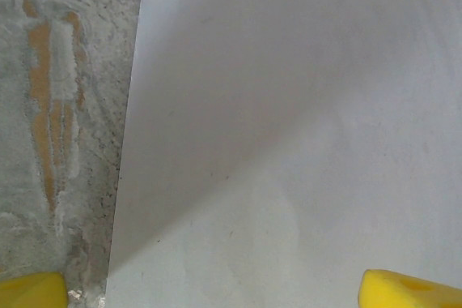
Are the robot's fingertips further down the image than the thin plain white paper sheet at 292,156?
Yep
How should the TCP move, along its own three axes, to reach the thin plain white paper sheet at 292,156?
Right: 2.6 cm / up: 3.1 cm / forward: 2.7 cm
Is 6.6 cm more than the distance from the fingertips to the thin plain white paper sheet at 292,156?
Yep
